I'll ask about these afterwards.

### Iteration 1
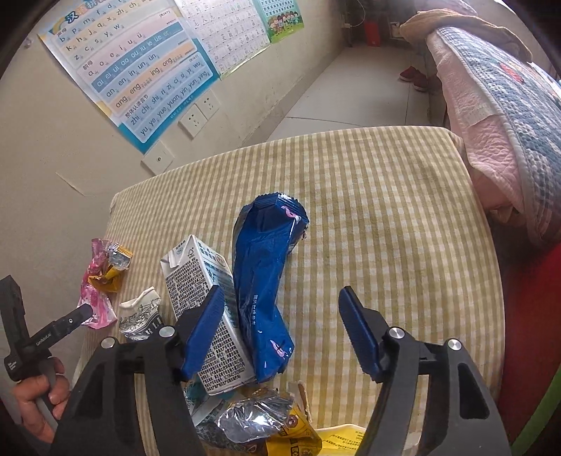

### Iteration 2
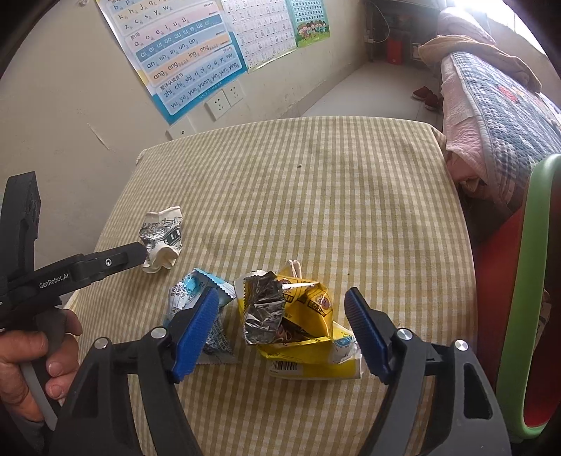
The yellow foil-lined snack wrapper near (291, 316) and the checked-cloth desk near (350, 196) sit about 0.146 metres from each other.
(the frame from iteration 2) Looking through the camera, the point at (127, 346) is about 0.063 metres away.
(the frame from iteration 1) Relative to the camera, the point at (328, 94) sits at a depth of 1.003 metres.
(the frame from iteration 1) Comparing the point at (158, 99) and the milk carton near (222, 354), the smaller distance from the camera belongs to the milk carton near (222, 354).
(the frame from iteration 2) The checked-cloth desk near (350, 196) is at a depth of 0.211 metres.
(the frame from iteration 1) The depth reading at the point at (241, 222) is 0.153 metres.
